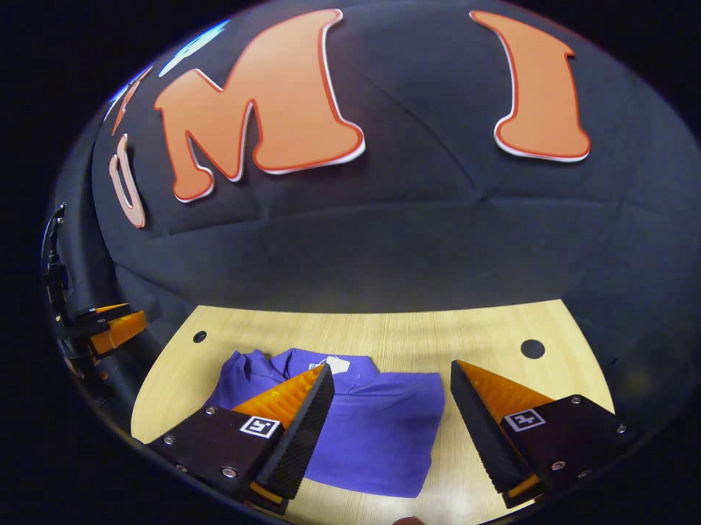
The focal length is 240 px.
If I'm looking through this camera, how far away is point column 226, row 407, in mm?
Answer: Approximately 331 mm.
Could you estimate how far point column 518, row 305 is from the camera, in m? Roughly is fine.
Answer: Estimated at 0.44 m.
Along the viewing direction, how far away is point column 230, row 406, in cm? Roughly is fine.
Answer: The camera is 33 cm from point column 230, row 406.
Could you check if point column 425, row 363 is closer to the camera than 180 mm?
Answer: No.
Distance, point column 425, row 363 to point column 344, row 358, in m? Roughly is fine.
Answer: It's about 0.16 m.
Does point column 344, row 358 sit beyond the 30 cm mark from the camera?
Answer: Yes.
